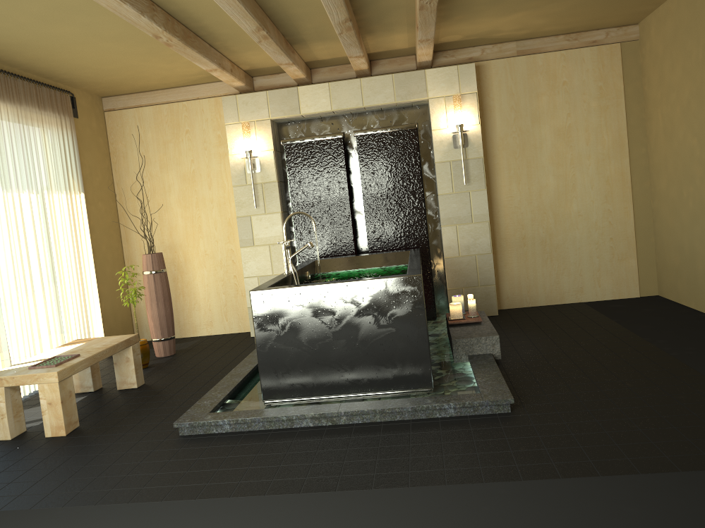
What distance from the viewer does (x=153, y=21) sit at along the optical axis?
3.99m

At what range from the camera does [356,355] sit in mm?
3836

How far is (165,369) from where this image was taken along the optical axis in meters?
5.34

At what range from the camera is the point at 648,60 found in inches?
231

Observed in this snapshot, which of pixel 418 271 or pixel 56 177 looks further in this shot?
pixel 56 177

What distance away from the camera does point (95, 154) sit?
20.9 feet

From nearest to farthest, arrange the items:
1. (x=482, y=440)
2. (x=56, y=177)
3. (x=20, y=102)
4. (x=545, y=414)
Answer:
(x=482, y=440) → (x=545, y=414) → (x=20, y=102) → (x=56, y=177)

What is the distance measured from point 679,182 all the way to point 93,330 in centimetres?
551

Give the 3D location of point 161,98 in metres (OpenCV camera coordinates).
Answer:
(-2.01, -1.75, 6.55)

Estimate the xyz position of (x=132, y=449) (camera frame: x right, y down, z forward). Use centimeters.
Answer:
(-121, 102, 346)

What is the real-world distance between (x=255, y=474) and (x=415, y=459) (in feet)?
2.47

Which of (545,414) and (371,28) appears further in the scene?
(371,28)

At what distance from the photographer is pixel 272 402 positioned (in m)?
3.93

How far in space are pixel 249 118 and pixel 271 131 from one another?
257mm

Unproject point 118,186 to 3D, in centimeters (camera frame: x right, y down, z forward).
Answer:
(-251, -84, 670)

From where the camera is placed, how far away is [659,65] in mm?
5625

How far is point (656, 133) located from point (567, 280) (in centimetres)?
162

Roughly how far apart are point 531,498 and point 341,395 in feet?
5.34

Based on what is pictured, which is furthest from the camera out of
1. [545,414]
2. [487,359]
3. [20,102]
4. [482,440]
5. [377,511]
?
[20,102]

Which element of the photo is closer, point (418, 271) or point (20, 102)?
point (418, 271)

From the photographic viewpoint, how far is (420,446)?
10.0ft

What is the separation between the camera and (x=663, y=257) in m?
6.03

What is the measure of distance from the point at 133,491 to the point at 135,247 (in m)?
4.26
